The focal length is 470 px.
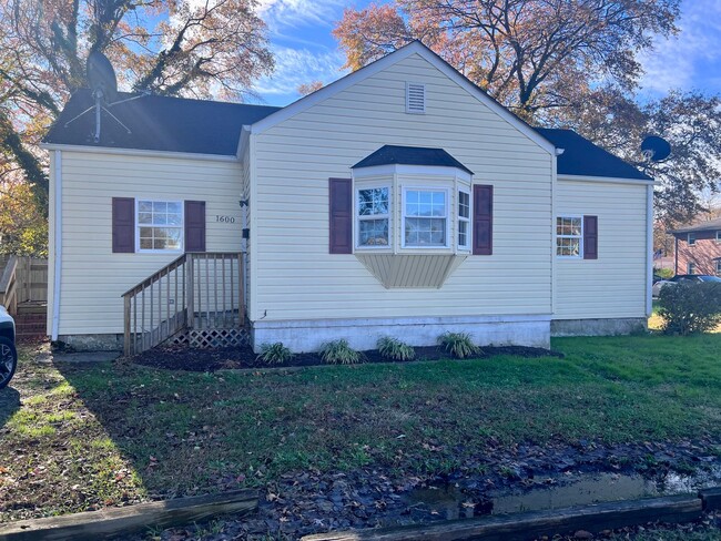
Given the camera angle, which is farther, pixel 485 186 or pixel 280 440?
pixel 485 186

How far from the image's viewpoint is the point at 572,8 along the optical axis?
17.7 meters

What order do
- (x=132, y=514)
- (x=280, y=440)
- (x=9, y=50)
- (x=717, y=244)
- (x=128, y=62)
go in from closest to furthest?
1. (x=132, y=514)
2. (x=280, y=440)
3. (x=9, y=50)
4. (x=128, y=62)
5. (x=717, y=244)

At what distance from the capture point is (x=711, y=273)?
37.1 meters

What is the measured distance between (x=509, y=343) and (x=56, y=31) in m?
18.4

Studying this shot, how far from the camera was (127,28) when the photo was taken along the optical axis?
18.5 meters

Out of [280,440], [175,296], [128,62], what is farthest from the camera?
[128,62]

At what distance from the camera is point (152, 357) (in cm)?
821

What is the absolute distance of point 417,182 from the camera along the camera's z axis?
8.55 meters

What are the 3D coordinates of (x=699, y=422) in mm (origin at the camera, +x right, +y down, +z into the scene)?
(3894, 1753, 5434)

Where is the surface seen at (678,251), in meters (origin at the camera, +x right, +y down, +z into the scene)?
(27.89, -1.70, 41.50)

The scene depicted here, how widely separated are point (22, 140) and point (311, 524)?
18.3 metres

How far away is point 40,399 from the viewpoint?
591cm

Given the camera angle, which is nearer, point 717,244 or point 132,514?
point 132,514

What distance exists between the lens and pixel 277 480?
12.5 ft

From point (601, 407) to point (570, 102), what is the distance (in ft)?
59.8

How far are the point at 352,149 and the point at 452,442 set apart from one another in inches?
231

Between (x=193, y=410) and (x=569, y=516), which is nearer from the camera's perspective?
(x=569, y=516)

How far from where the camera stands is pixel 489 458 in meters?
4.43

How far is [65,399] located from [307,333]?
394 centimetres

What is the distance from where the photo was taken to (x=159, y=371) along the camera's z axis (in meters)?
7.39

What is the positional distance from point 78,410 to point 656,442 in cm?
636

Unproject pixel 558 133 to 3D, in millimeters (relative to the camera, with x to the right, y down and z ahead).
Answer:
(6118, -4233, 14609)
